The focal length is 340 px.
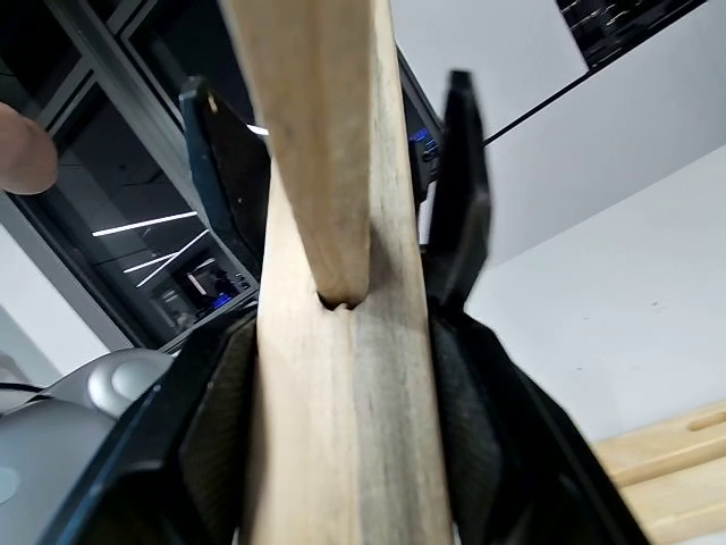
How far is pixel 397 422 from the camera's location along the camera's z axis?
65 millimetres

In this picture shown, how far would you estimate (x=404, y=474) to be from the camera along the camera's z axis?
0.062 meters

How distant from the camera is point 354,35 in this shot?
40 mm

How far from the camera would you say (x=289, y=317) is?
0.077 meters

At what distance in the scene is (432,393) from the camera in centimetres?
7.0

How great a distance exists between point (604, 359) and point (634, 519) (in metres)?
0.439

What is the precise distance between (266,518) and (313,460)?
1.3 cm

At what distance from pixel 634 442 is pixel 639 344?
15.1cm

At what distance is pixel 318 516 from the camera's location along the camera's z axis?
2.38 inches

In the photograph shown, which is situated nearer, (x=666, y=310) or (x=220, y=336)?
(x=220, y=336)

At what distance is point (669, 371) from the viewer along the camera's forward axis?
0.335m

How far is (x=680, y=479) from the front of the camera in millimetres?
242

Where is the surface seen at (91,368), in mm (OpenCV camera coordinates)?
(-204, 59, 270)

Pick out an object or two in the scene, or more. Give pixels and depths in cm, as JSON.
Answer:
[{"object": "paler leg", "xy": [340, 420], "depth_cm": 6.5}, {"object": "tan leg", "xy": [312, 135], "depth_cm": 4.7}]

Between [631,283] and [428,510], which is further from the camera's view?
[631,283]

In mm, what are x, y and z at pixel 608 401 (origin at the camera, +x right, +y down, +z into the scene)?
(261, 110, 351)

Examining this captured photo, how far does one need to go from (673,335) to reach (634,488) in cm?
20.1

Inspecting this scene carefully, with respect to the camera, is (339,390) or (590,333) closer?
(339,390)
